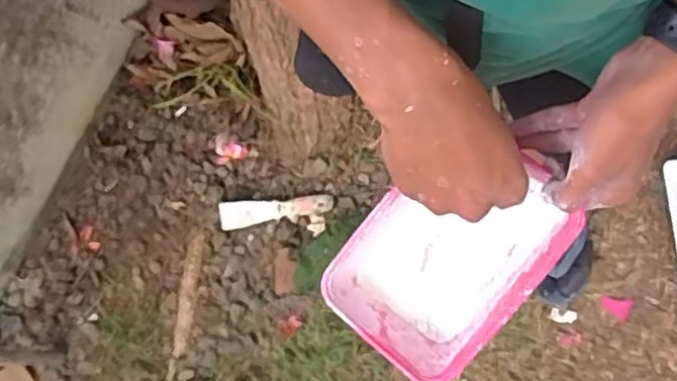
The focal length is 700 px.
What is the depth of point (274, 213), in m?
1.296
